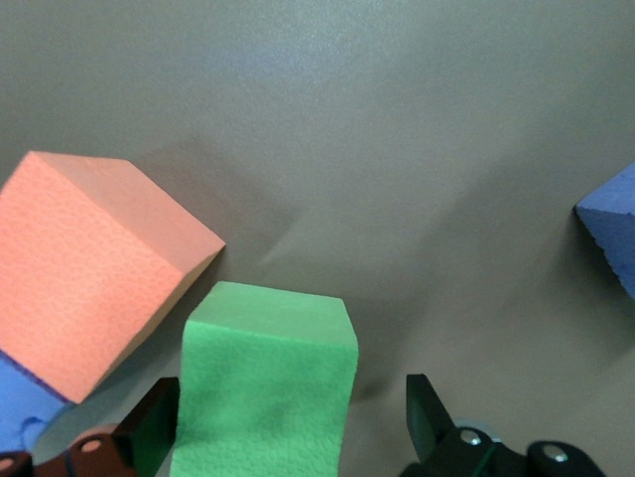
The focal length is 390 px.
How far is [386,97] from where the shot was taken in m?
0.172

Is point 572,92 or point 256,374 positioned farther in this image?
point 572,92

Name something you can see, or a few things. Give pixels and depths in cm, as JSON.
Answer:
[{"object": "green foam cube", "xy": [266, 388], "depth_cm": 12.7}]

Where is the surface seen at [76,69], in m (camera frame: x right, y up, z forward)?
(-0.107, 0.075, 0.168)

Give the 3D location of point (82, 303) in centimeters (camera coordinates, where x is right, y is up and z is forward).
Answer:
(-7.4, -2.0, 12.0)

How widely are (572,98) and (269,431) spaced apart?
7.46 inches

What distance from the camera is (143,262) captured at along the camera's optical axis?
0.119 metres

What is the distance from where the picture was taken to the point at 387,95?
0.562 feet

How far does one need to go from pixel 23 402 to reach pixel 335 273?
0.421 ft

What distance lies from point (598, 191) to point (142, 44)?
0.711 ft

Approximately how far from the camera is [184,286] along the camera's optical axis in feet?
0.476

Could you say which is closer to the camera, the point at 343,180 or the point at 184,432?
the point at 184,432

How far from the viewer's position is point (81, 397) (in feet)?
0.413

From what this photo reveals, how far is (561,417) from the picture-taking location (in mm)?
201

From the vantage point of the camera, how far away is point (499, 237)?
0.601ft

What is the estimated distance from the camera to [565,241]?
0.604ft

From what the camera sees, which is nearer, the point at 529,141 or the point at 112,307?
the point at 112,307

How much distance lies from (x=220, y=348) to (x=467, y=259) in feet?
0.402
